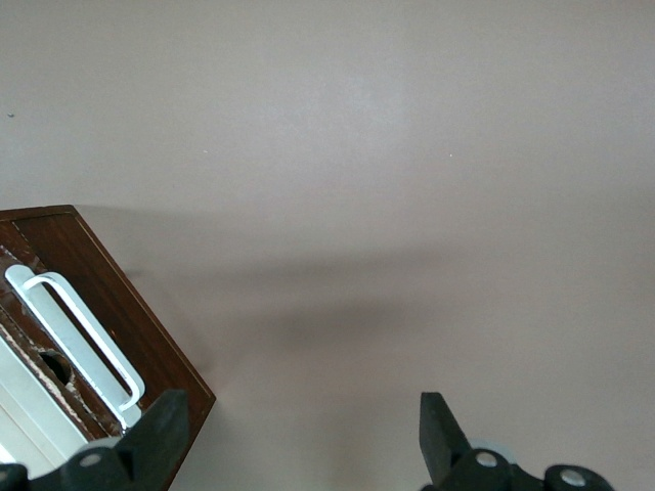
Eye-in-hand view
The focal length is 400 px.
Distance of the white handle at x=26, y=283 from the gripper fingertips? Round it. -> 0.38 meters
